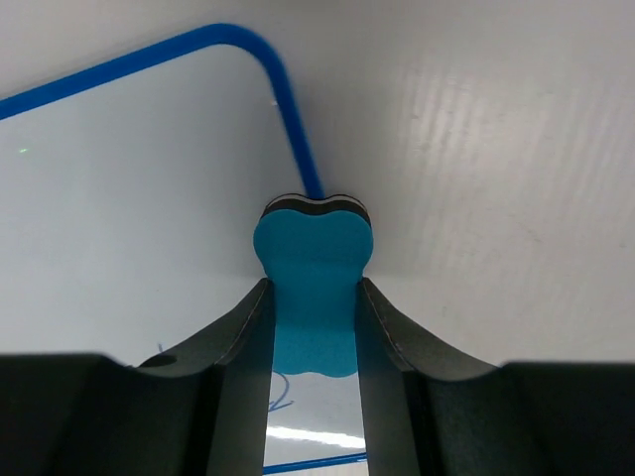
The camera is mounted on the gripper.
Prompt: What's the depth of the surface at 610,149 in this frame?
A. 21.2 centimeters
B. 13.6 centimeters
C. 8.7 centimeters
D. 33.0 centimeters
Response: B. 13.6 centimeters

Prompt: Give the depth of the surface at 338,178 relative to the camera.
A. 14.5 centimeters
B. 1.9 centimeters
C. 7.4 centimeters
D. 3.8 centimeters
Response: A. 14.5 centimeters

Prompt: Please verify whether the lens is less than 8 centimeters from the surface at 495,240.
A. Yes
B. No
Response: B. No

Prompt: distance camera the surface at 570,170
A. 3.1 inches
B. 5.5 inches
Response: B. 5.5 inches

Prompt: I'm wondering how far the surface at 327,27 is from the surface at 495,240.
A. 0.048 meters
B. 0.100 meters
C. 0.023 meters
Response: B. 0.100 meters

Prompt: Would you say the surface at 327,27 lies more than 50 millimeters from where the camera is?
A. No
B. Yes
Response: B. Yes

